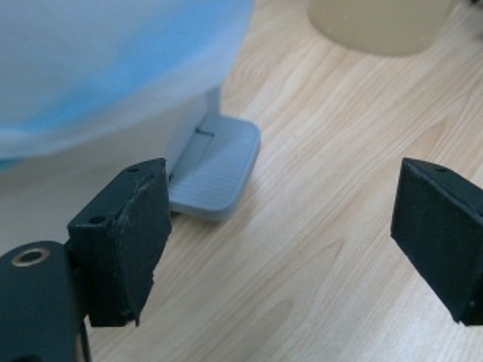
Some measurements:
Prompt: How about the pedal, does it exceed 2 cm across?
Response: Yes

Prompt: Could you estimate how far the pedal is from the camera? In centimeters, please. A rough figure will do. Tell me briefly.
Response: About 20 cm.

